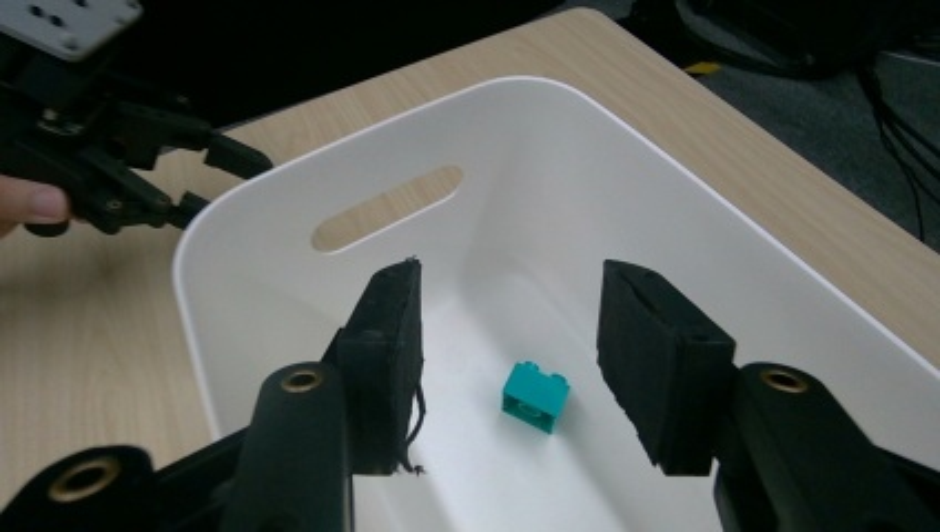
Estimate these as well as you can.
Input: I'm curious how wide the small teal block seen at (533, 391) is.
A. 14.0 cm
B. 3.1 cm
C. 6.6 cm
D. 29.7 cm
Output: B. 3.1 cm
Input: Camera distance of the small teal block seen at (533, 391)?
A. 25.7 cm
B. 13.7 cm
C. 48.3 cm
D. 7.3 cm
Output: A. 25.7 cm
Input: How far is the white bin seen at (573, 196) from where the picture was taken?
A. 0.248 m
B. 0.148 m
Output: A. 0.248 m
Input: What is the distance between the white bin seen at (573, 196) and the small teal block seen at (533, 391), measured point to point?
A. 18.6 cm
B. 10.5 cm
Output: B. 10.5 cm
